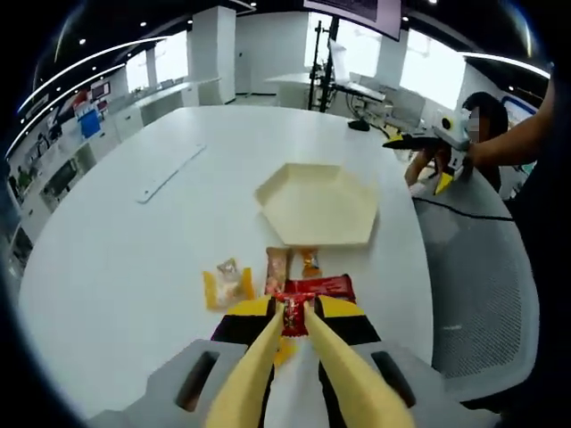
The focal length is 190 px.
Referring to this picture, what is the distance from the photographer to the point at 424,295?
0.734 feet

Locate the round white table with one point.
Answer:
(116, 232)

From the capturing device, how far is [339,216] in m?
0.32

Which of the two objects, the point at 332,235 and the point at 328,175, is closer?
the point at 332,235

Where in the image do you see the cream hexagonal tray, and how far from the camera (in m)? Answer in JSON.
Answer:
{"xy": [318, 204], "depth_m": 0.338}

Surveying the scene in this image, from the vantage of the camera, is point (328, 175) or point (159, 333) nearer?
point (159, 333)

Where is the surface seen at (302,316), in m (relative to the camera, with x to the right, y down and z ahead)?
(0.005, 0.062, 0.105)

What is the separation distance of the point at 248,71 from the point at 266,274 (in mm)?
5125

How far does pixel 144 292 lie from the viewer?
19.8 cm

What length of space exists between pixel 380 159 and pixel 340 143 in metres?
0.14

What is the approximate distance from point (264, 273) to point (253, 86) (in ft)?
16.65

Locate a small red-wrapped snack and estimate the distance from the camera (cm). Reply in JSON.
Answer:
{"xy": [294, 316], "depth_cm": 10.5}

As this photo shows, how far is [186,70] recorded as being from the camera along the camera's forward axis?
295.9 centimetres

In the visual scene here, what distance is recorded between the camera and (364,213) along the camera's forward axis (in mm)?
323

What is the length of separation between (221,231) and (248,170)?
0.18m

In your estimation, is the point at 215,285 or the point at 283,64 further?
the point at 283,64

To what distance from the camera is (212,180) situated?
0.38 metres

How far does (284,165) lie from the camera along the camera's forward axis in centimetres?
36.7

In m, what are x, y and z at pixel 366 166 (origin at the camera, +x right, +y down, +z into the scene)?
(0.192, -0.132, 0.460)

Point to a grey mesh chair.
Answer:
[477,284]

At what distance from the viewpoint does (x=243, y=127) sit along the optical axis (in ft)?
1.95

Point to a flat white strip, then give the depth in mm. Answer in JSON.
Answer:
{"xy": [169, 174], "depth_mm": 394}
